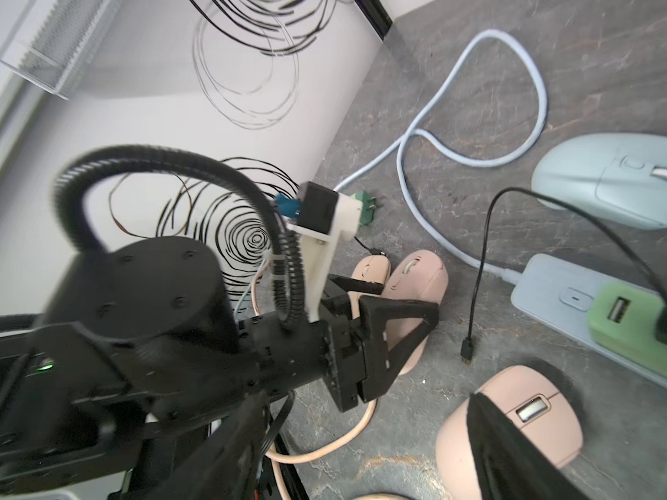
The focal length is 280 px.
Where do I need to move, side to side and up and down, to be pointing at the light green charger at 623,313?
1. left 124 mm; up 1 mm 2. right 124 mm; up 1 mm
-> 2
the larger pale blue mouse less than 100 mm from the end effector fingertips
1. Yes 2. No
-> 2
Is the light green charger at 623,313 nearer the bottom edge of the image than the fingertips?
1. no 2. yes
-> 1
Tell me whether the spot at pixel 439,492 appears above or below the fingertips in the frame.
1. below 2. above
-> 1
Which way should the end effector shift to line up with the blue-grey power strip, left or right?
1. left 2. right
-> 2
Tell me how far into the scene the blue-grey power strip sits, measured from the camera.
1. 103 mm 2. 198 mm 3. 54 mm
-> 2
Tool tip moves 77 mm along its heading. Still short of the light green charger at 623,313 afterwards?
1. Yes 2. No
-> 2
